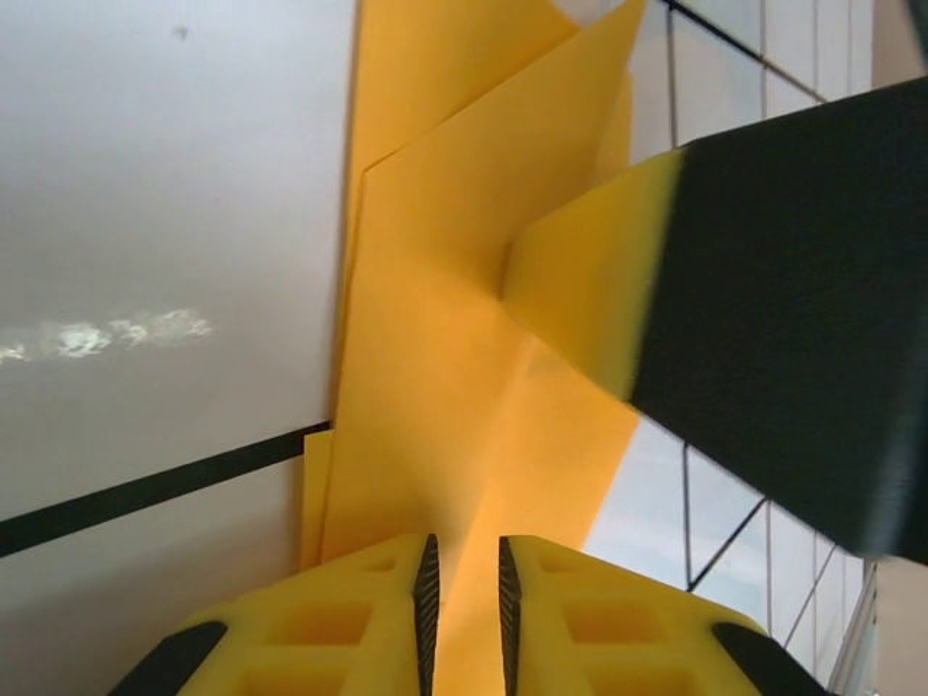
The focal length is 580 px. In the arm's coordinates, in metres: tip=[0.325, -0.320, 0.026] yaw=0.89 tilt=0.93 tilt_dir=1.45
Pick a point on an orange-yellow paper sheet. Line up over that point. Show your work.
Orange-yellow paper sheet: at (471, 438)
Spot straight below the gripper: (406, 539)
Gap right in the image ≈ 0.016 m
Gap up in the image ≈ 0.017 m
Image right, in the arm's axes = (cos(yaw), sin(yaw)) = (cos(0.89), sin(0.89)) = (0.629, 0.777)
Image up, in the arm's axes = (-sin(yaw), cos(yaw)) = (-0.777, 0.629)
Move = gap right × image right + gap up × image up = 0.016 × (0.629, 0.777) + 0.017 × (-0.777, 0.629) = (-0.003, 0.023) m
Target = tip + move = (0.325, -0.320) + (-0.003, 0.023) = (0.322, -0.297) m
Distance to move = √((-0.003)² + 0.023²) = 0.023 m
Already lined up (within 0.02 m)? 0.023 ≥ 0.02, so no
